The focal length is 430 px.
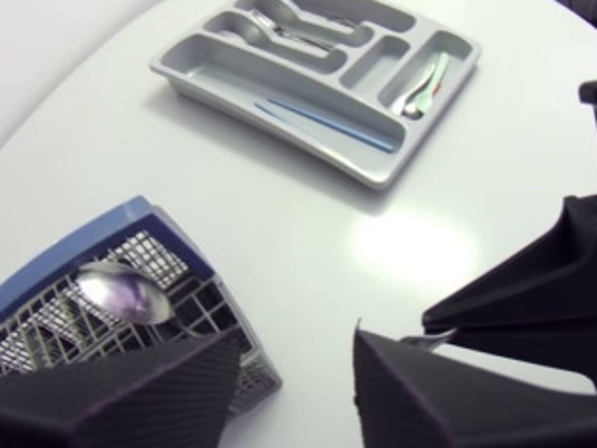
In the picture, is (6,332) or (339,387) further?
(339,387)

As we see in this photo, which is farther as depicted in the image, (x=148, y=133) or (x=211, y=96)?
(x=148, y=133)

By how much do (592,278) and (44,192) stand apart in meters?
0.597

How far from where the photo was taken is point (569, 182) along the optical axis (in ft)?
1.407

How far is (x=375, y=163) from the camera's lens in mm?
470

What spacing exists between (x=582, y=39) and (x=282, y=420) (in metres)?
0.717

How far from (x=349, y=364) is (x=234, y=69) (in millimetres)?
414

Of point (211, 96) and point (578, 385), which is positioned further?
point (211, 96)

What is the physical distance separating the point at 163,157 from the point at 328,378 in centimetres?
32.7

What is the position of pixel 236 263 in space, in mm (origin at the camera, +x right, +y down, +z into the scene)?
(-62, 39, 429)

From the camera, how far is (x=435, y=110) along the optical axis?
0.462 metres

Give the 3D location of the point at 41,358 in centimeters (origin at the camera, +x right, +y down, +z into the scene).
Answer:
(-19.5, 10.1, 27.5)

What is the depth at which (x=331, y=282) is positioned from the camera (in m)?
0.406

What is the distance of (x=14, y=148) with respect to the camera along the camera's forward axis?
0.576 m

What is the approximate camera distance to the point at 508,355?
0.148 metres

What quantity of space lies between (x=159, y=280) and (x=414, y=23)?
480mm

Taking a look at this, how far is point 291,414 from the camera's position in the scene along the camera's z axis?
0.347 meters

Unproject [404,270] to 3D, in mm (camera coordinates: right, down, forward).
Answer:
(101, 45, 403)

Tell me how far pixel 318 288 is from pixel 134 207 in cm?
22.6

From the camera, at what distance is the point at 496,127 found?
1.579ft

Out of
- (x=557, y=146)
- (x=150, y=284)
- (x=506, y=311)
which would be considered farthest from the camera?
(x=557, y=146)

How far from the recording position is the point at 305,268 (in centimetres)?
41.6

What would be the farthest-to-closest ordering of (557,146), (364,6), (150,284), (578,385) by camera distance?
(364,6)
(557,146)
(578,385)
(150,284)
